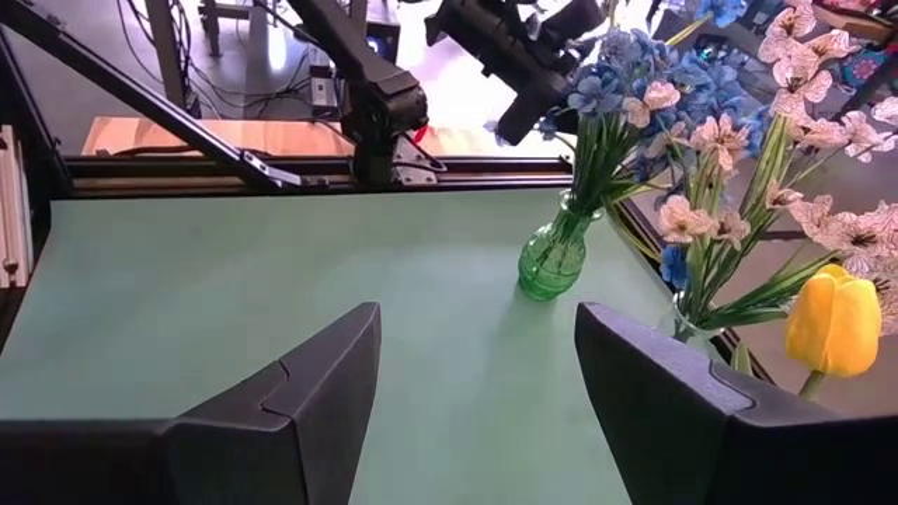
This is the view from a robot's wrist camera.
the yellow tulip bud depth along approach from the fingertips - 2.3 in
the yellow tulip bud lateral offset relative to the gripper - 5.5 in right
